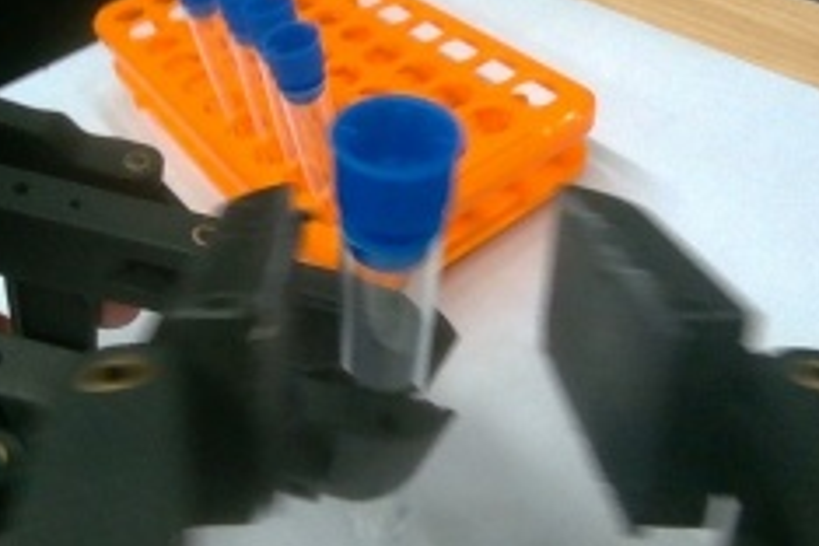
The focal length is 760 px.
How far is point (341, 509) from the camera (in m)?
0.234
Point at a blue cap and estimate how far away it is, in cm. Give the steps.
Pixel: (393, 134)
Edge pixels: (397, 96), (397, 267)
Span in the image = 267 - 96 = 171 px
True span ≈ 2.2 cm
Distance from the camera = focal length * true span / span in the image = 760 * 2.2 / 171 = 9.8 cm
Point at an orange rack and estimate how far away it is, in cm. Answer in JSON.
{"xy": [404, 47], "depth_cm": 32.8}
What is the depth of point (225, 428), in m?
0.077
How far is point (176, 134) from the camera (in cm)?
36.1
